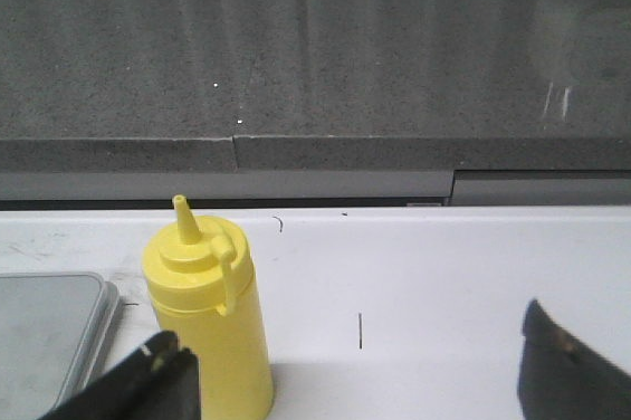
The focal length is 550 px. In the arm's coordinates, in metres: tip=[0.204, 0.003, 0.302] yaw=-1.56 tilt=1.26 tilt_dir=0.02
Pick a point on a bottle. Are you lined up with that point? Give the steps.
Bottle: pixel (197, 263)
Where the gripper would land if lowered vertically: below the picture
Error right in the picture ≈ -0.087 m
Error up in the picture ≈ 0.146 m
Picture right, in the arm's axes = (cos(yaw), sin(yaw)) = (cos(-1.56), sin(-1.56)) = (0.011, -1.000)
Picture up, in the arm's axes = (-sin(yaw), cos(yaw)) = (1.000, 0.011)
Move = error right · picture right + error up · picture up = -0.087 · (0.011, -1.000) + 0.146 · (1.000, 0.011) = (0.145, 0.089) m
Goal = tip + move = (0.204, 0.003) + (0.145, 0.089) = (0.349, 0.092) m
Length of the move = √(0.145² + 0.089²) = 0.170 m
Lined up (within 0.02 m)? 0.170 ≥ 0.02, so no
